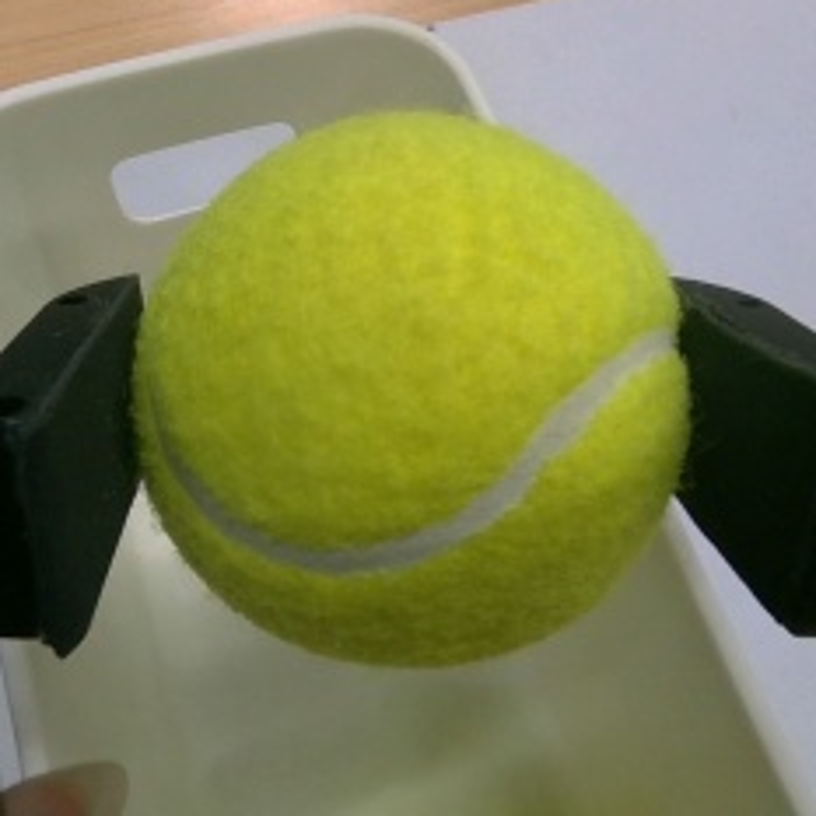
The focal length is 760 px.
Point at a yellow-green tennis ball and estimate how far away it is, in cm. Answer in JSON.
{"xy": [408, 372], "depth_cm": 6.1}
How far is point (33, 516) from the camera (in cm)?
7.4
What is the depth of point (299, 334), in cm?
6.3
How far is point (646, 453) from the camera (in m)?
0.07
